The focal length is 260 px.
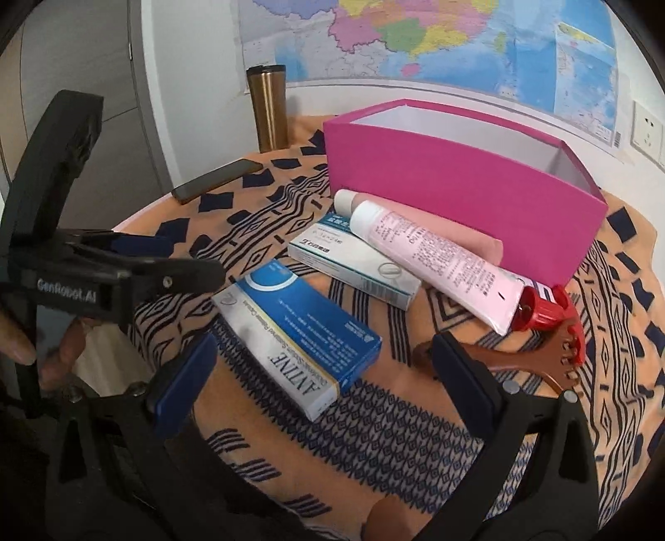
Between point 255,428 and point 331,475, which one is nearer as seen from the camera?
point 331,475

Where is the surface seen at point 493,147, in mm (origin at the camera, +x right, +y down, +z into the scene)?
(280, -185, 318)

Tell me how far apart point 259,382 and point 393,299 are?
112mm

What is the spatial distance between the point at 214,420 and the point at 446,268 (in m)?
0.181

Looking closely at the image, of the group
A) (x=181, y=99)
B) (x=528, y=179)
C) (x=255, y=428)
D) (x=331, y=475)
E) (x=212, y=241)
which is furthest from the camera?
(x=181, y=99)

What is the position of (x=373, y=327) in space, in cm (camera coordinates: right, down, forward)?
(3.7, 4.7, 17.4)

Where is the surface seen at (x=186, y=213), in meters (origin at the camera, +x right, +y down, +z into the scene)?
(-0.195, -0.068, 0.329)

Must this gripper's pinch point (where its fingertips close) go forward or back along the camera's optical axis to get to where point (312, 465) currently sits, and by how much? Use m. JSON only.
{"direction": "back", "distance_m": 0.024}

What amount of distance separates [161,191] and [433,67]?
4.598 ft

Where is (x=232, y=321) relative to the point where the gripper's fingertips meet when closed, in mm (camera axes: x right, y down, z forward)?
(-60, 3, 27)

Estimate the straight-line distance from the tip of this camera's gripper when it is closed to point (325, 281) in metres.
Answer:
0.088

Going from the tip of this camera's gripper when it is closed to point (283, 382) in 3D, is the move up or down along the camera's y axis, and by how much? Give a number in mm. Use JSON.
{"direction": "down", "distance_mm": 28}

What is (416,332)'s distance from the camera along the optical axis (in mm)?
168

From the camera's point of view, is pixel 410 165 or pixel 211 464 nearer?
pixel 211 464

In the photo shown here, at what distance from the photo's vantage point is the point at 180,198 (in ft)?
1.181

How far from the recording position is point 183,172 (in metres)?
1.190

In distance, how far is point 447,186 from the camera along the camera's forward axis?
20.1 centimetres

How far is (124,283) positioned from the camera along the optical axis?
0.075 metres

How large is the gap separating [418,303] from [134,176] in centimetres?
142.2

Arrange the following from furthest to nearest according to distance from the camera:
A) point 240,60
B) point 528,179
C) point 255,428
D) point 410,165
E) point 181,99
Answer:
point 181,99 > point 240,60 > point 410,165 > point 528,179 > point 255,428

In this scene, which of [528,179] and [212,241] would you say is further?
[212,241]

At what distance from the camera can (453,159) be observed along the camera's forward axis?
0.597 ft

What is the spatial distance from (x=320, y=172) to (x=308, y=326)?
0.310 m

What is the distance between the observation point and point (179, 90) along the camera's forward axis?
812 millimetres

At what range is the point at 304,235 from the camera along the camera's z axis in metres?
0.235

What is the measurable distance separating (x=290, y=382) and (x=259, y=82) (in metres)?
0.515

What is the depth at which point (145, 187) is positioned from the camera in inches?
43.21
